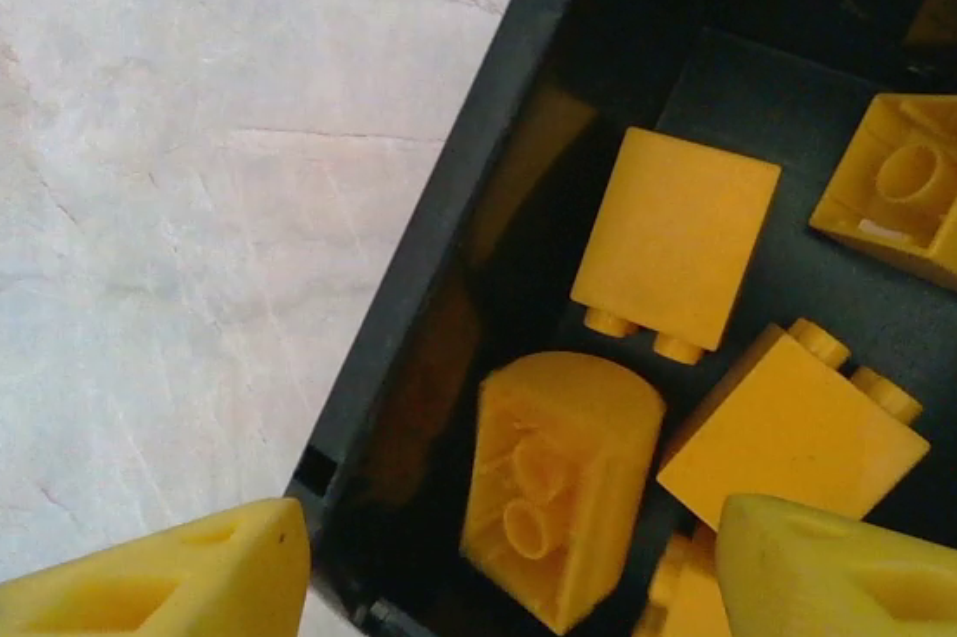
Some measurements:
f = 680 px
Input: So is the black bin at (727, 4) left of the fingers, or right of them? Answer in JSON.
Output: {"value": "right"}
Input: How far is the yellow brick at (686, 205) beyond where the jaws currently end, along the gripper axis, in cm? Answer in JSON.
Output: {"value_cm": 6.0}
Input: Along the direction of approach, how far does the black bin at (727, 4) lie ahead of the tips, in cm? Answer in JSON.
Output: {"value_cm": 9.2}
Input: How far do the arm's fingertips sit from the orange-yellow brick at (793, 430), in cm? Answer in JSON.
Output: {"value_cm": 6.3}
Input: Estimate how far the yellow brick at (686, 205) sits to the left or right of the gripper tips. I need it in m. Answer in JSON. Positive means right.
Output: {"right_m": 0.036}
